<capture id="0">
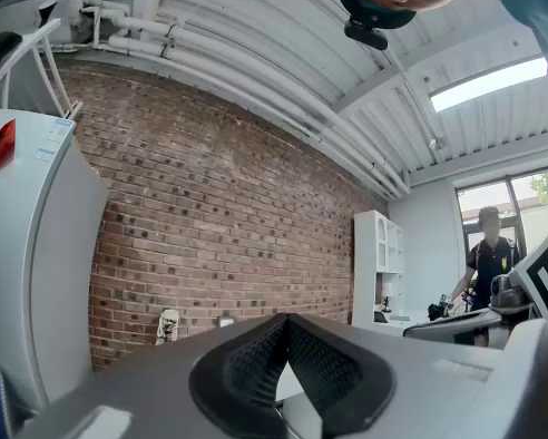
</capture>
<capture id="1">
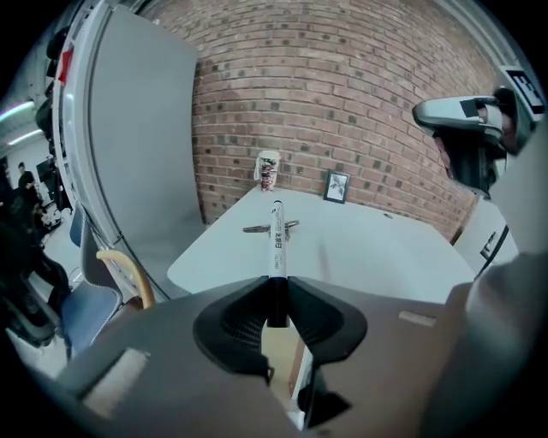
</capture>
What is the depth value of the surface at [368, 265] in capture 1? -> approx. 0.29 meters
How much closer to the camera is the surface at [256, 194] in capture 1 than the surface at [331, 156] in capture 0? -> 1.25 meters
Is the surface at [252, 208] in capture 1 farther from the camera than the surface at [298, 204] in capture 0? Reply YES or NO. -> NO
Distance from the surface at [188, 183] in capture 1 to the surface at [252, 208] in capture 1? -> approx. 0.46 meters
